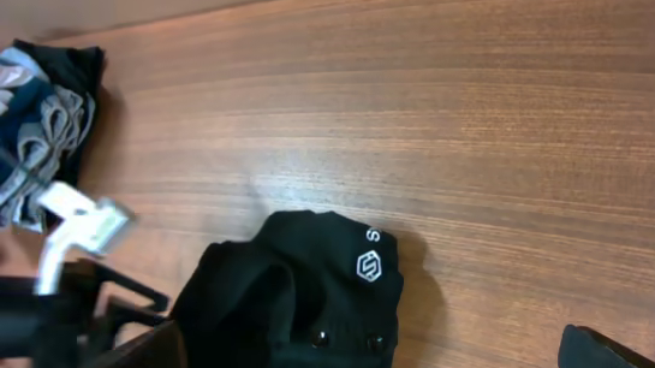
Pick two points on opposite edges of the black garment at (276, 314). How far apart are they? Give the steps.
Actual size ~ 18.0 cm
Edges: (171, 314), (396, 314)
Apparent size = 396 - 171 = 225 px
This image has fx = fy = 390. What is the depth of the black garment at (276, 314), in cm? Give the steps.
Distance from the camera = focal length * actual size / apparent size = 390 * 18.0 / 225 = 31.2 cm
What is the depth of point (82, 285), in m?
0.31
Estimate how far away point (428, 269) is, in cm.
31.7
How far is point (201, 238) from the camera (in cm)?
42.3
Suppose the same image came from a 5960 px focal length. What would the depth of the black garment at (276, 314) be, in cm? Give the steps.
Distance from the camera = focal length * actual size / apparent size = 5960 * 18.0 / 225 = 476.8 cm
